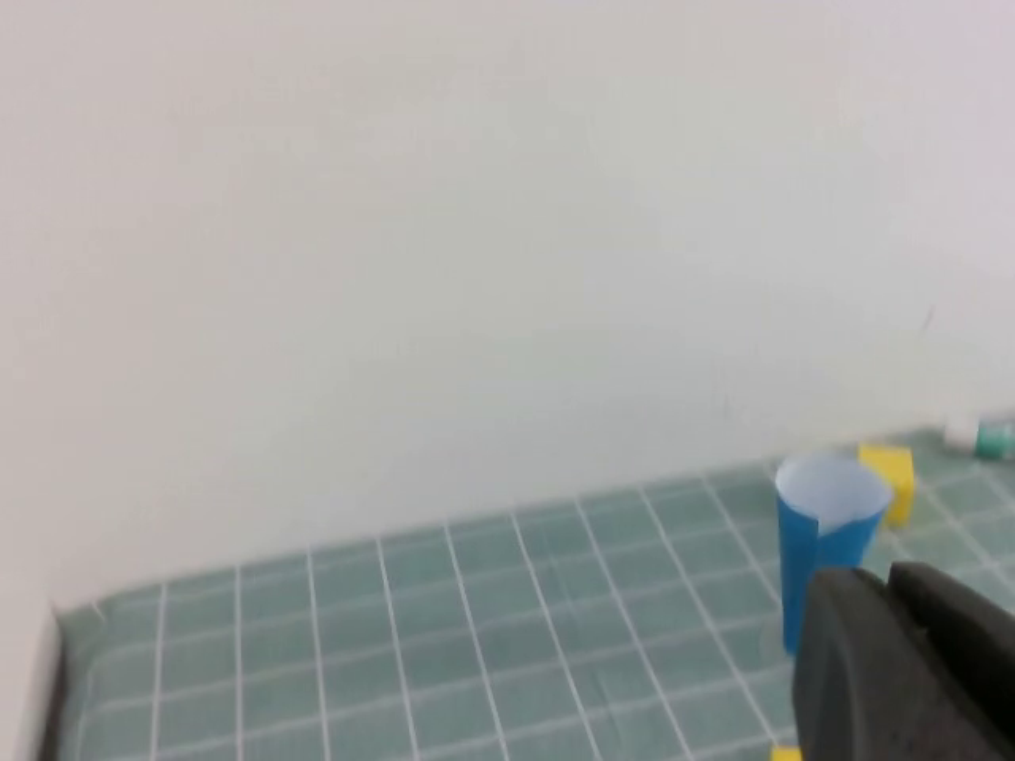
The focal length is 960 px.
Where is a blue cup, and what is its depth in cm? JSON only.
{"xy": [833, 500], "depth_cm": 54.0}
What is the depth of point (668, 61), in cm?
56.8
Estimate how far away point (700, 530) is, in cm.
70.3
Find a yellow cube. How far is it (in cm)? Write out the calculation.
Position in the image: (893, 460)
Edge pixels: (881, 446), (910, 515)
Apparent span = √((910 - 881)² + (515 - 446)²) = 75 px
Real span ≈ 5.3 cm
Depth = focal length · real span / apparent span = 960 · 5.3 / 75 = 67.8 cm
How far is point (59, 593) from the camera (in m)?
0.68
